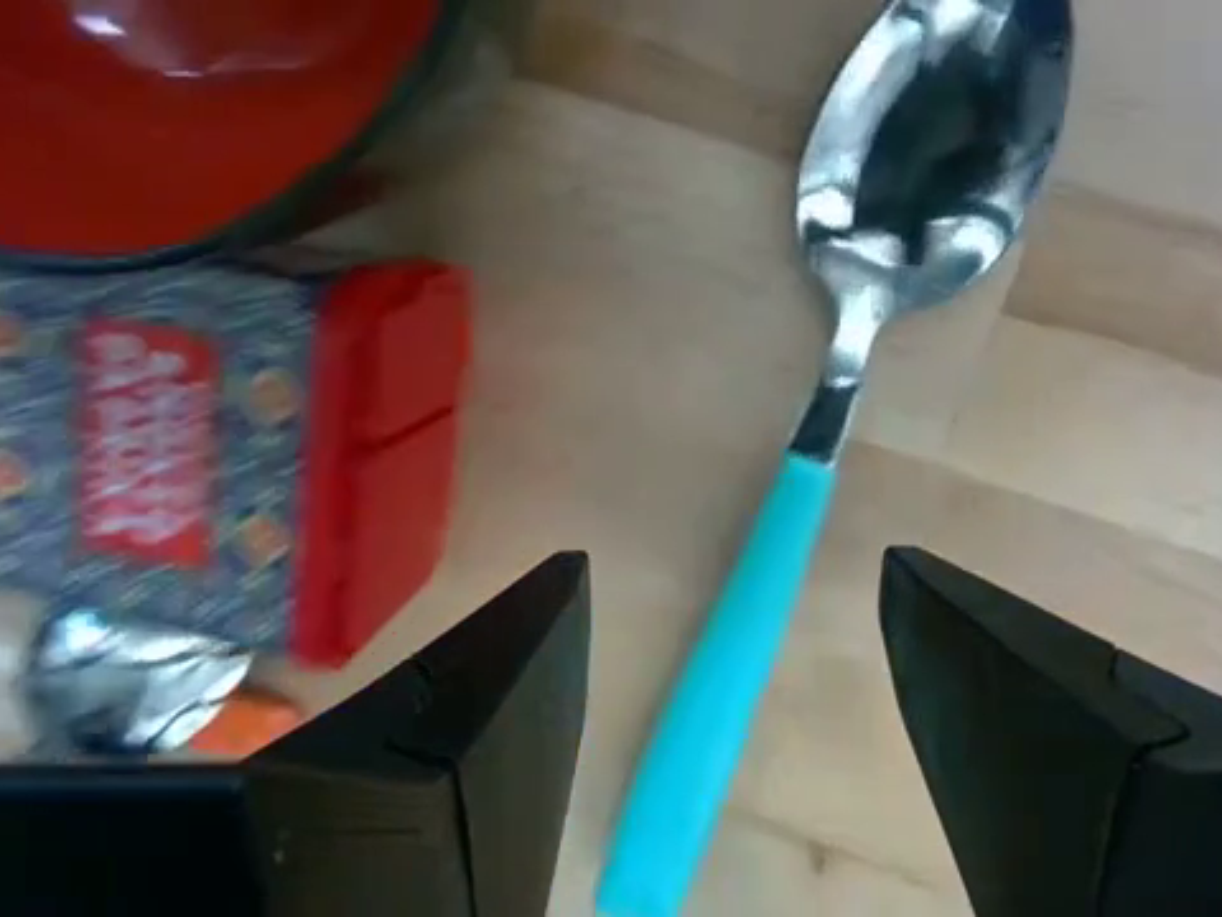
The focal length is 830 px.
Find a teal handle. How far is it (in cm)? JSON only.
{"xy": [696, 747], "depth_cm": 16.9}
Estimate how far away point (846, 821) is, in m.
0.18
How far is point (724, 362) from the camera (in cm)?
15.7
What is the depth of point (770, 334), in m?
0.15
